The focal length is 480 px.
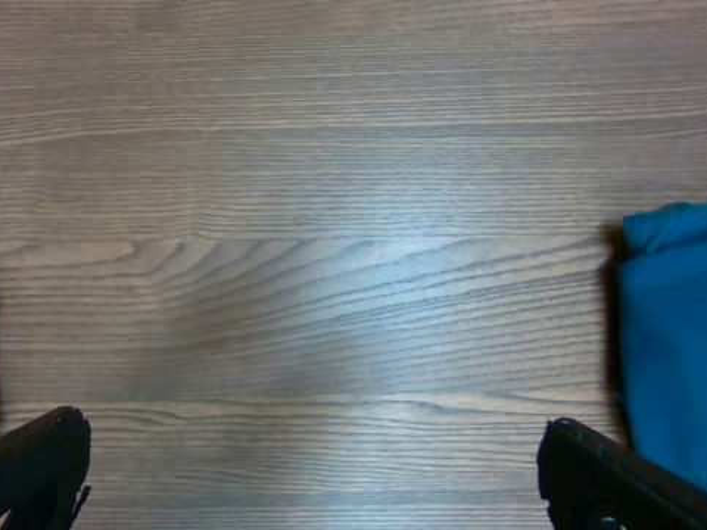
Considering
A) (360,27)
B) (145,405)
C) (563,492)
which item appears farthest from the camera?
(360,27)

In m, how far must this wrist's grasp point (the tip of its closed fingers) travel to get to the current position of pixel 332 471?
0.293

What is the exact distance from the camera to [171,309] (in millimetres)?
360

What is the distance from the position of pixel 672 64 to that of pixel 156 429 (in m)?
0.509

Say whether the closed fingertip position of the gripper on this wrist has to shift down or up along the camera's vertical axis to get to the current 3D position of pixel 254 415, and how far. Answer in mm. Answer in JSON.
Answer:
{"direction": "down", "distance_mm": 81}

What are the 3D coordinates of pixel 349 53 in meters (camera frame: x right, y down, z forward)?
(-0.004, -0.172, 0.390)

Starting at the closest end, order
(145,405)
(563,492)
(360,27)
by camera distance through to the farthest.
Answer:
(563,492) < (145,405) < (360,27)

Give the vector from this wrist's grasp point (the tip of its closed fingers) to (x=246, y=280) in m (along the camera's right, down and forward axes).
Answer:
(-0.075, -0.022, 0.272)

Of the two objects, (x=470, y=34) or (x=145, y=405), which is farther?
(x=470, y=34)

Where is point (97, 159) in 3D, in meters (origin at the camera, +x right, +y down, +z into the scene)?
(-0.203, -0.084, 0.365)

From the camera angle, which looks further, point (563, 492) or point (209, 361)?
point (209, 361)

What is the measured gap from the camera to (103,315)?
1.165ft

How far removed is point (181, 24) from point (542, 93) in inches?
11.83

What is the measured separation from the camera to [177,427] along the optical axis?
1.159 ft

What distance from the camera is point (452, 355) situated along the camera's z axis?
14.82 inches

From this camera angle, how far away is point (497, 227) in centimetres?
38.8

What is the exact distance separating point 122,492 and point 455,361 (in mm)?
272

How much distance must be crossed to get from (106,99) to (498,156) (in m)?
0.319

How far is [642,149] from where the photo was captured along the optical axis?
405 millimetres

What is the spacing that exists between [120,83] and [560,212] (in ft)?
1.210

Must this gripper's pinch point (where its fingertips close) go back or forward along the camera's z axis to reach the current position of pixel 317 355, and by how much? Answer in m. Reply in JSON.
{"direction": "forward", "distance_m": 0.272}

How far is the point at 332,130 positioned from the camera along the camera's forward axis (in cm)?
38.4

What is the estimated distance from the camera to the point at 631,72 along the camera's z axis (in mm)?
410

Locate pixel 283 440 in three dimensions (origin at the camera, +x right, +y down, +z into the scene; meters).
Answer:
(-0.053, 0.134, 0.360)

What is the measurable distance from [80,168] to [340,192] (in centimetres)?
20.8

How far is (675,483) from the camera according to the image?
6.9 centimetres

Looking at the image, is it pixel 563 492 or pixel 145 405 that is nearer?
pixel 563 492
